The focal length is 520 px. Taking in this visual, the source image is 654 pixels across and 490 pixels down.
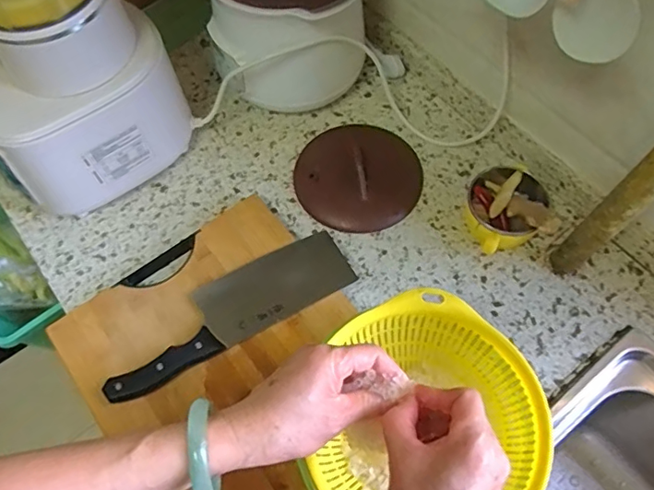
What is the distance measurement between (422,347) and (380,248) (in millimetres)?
156

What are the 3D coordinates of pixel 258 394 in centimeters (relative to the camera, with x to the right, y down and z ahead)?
(-4.7, 10.3, 35.9)

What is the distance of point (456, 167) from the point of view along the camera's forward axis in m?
0.713

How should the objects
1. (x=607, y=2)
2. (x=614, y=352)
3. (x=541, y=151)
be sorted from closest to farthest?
(x=607, y=2) → (x=614, y=352) → (x=541, y=151)

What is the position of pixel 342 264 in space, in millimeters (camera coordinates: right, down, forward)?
(19, 23, 620)

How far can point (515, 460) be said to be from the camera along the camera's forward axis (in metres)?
0.476

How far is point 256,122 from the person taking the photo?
2.471 ft

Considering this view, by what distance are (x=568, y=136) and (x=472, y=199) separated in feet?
0.448

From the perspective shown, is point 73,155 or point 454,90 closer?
point 73,155

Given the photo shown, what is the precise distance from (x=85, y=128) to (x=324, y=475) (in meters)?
0.439

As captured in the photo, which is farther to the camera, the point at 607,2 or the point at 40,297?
the point at 40,297

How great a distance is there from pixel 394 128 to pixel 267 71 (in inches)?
7.73

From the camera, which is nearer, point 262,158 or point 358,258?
point 358,258

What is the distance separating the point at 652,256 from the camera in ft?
2.033

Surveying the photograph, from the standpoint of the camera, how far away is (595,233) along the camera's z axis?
1.782 feet

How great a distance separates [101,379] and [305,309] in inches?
9.12

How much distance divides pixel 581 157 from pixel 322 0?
36.4cm

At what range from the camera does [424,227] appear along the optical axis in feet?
2.208

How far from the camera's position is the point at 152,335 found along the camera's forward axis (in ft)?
1.927

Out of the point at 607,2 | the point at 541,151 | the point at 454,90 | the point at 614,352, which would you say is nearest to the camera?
the point at 607,2

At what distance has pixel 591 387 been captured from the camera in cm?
57.8

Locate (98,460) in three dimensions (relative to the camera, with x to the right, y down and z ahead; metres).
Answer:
(-0.141, 0.133, 0.323)

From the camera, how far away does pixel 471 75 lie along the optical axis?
2.309 feet
